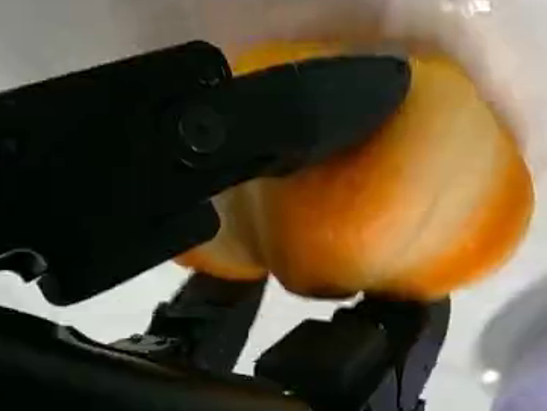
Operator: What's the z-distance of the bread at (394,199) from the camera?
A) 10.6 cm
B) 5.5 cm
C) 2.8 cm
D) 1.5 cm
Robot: A) 10.6 cm
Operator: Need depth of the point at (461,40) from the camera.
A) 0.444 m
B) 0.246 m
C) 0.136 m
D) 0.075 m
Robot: C) 0.136 m
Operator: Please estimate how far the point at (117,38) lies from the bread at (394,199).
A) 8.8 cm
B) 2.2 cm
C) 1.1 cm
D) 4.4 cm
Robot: A) 8.8 cm
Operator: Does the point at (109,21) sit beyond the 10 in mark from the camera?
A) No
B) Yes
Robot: A) No
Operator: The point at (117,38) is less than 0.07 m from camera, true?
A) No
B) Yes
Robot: A) No
